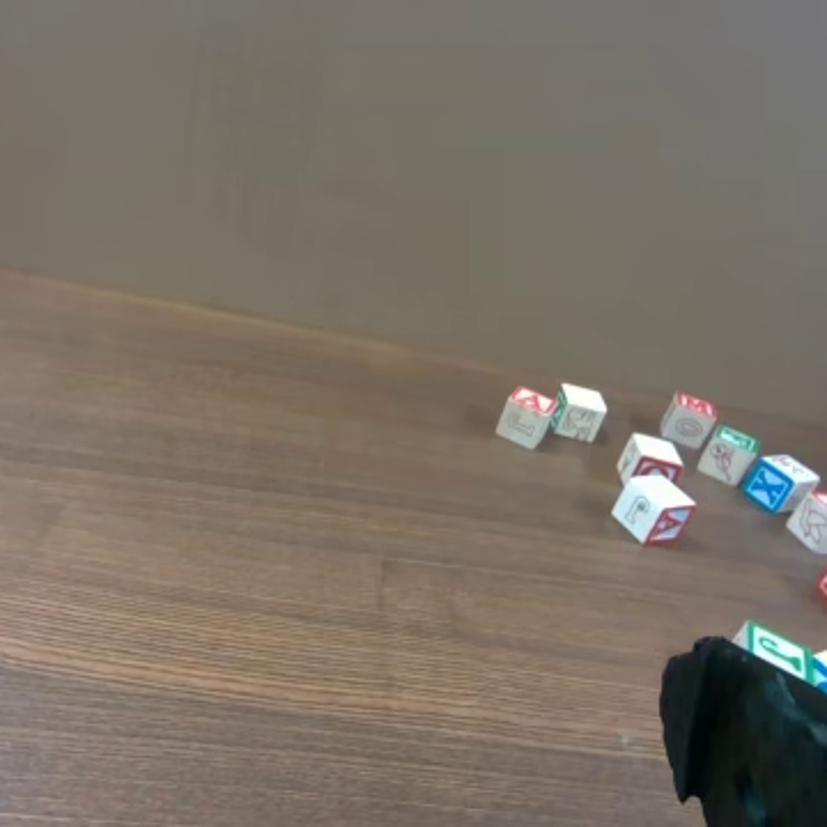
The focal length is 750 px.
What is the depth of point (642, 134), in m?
0.555
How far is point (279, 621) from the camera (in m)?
0.335
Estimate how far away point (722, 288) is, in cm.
61.9
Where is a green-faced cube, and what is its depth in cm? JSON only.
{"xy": [729, 455], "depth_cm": 54.1}
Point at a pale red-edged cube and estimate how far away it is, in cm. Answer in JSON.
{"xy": [648, 458], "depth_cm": 49.5}
